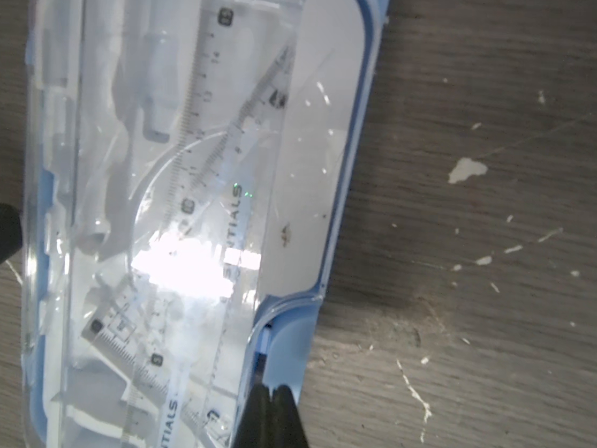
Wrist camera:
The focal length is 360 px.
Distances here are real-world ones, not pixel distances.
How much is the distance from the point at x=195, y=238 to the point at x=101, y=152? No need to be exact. 4 cm
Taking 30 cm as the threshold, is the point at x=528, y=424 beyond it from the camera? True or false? false
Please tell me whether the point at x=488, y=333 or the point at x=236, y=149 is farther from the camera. the point at x=488, y=333
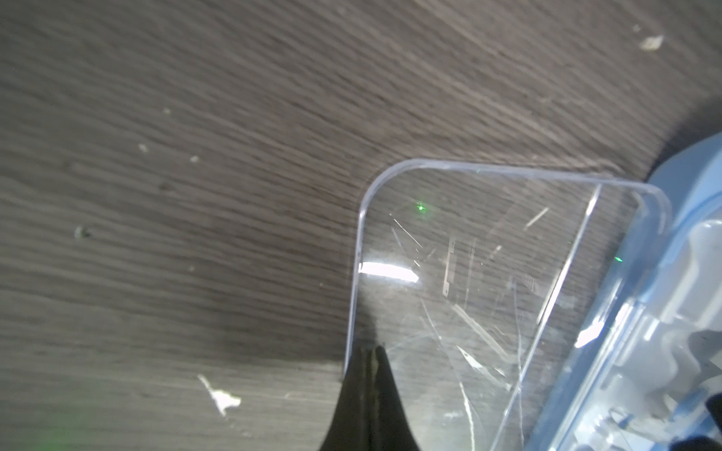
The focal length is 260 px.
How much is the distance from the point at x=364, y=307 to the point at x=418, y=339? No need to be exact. 3 cm
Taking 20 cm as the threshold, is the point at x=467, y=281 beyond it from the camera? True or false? false
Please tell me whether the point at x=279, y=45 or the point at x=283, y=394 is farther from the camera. the point at x=283, y=394
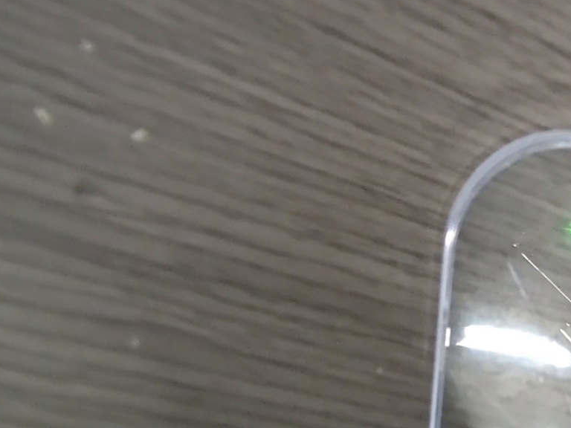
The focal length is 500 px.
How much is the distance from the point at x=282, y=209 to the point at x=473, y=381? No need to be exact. 4 cm
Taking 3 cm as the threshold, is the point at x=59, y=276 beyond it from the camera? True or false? true
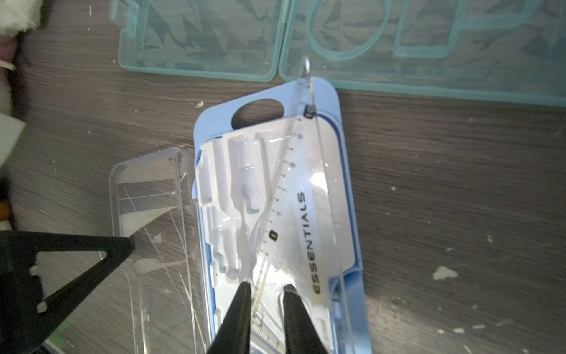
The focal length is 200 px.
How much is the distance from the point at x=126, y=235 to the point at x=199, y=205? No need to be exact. 11 cm
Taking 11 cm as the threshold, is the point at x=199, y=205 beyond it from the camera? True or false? true
